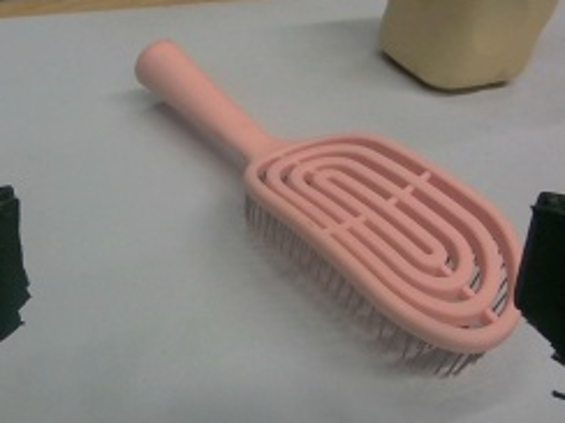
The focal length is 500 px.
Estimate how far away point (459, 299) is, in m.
0.172
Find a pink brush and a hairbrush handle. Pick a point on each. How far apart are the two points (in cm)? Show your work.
Pink brush: at (408, 246), depth ≈ 18.0 cm
Hairbrush handle: at (170, 72), depth ≈ 27.2 cm
Offset in the image plane ≈ 12.7 cm
Depth offset = 27.2 - 18.0 = 9.2 cm
Total distance = √(offset in the image plane² + depth offset²) = √(12.7² + 9.2²) = 15.7 cm
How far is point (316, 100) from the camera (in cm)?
32.0
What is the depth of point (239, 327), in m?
0.190
